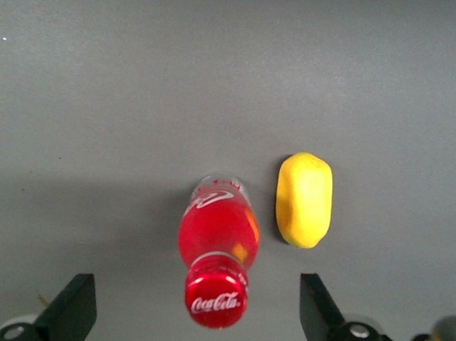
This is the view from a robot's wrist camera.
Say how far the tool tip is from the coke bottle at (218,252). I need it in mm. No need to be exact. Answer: 18 mm.
